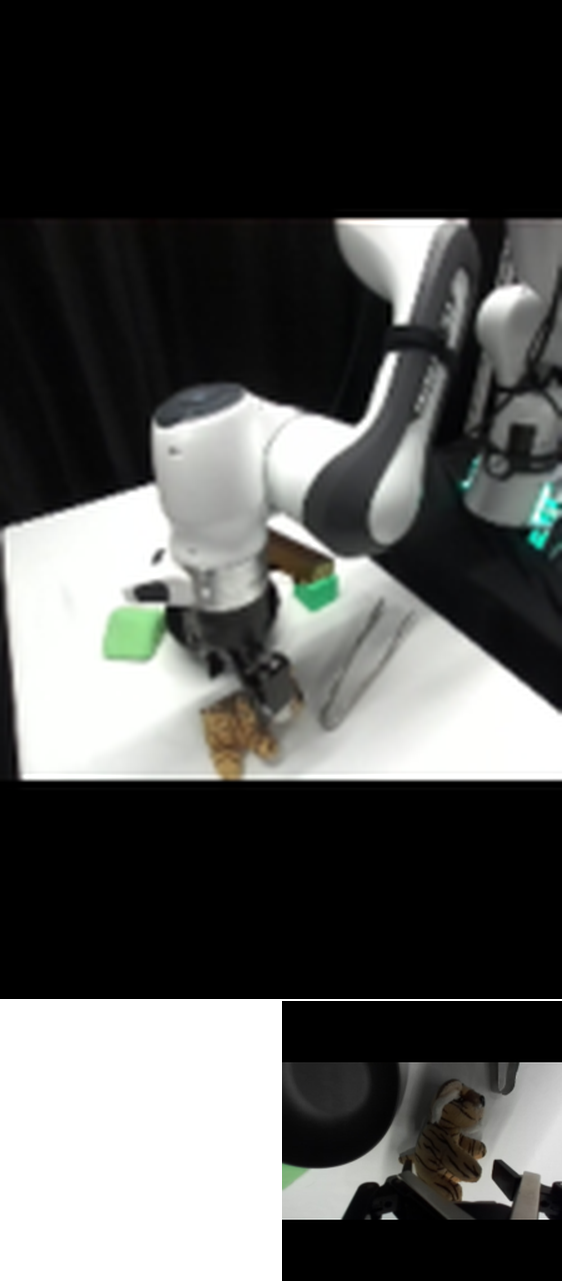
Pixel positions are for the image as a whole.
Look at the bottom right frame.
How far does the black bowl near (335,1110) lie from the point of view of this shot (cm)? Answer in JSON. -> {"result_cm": 19.9}
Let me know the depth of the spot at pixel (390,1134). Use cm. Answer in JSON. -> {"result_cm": 21.8}
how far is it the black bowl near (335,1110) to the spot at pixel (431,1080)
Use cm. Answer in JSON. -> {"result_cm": 13.2}
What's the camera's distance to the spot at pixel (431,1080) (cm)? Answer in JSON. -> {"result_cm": 19.5}
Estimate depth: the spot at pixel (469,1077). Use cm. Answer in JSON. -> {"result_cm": 19.7}
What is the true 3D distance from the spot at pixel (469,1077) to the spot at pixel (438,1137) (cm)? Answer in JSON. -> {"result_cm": 9.4}
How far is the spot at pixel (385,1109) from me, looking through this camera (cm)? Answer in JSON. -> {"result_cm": 16.8}
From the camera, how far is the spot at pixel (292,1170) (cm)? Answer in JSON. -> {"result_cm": 20.4}
